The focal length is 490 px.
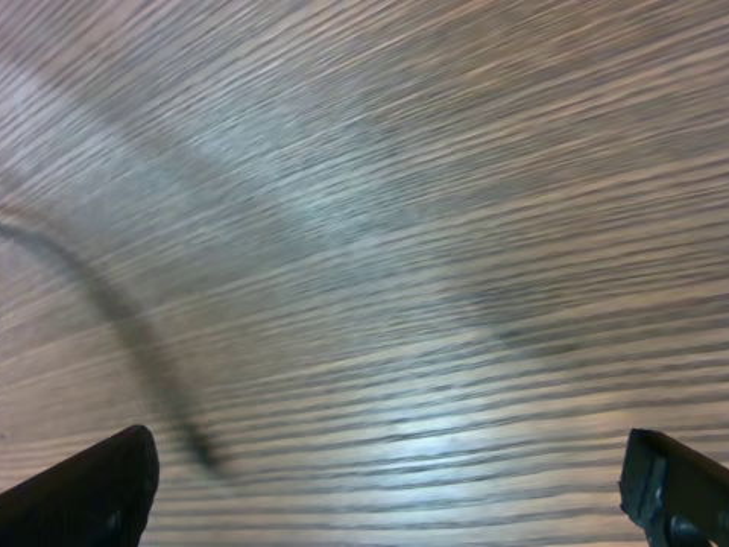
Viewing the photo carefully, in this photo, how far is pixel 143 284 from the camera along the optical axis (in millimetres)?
193

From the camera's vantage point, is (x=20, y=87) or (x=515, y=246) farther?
(x=20, y=87)

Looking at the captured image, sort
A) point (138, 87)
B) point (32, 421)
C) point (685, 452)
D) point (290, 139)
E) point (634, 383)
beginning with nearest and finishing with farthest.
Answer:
1. point (685, 452)
2. point (634, 383)
3. point (290, 139)
4. point (138, 87)
5. point (32, 421)

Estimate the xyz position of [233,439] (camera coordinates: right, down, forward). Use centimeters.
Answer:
(-5.1, 6.6, 19.8)

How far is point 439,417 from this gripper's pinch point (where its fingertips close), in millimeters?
59

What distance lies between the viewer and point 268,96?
0.144 m

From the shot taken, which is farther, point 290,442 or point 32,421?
point 32,421

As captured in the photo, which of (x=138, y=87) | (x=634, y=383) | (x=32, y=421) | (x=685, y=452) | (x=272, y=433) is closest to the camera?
(x=685, y=452)

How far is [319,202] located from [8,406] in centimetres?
23.4

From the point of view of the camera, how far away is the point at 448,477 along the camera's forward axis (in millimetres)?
156

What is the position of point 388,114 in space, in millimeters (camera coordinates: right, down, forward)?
(6, -42, 129)

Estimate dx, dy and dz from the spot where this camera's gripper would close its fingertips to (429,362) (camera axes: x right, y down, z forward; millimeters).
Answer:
(13, -8, 52)

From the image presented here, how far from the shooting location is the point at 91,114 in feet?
0.584

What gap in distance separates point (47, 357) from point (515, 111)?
23.6 centimetres

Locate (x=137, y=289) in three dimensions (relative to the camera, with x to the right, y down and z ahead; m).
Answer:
(-0.087, 0.006, 0.196)

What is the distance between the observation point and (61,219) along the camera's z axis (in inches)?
8.01

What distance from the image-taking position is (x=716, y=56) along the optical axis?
9.4 cm

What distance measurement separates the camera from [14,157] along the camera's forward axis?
205 mm

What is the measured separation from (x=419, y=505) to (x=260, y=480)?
2.70 inches

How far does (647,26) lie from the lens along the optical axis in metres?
0.097

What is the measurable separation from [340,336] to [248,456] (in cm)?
7.5

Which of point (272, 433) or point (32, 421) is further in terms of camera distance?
point (32, 421)

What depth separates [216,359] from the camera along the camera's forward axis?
0.616ft

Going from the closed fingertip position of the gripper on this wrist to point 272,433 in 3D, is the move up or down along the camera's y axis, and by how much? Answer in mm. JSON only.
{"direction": "down", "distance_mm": 25}

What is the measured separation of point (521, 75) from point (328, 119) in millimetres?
53

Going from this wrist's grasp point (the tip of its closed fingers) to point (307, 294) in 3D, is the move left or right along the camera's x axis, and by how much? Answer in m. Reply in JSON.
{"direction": "left", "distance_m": 0.024}

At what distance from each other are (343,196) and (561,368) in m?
0.076
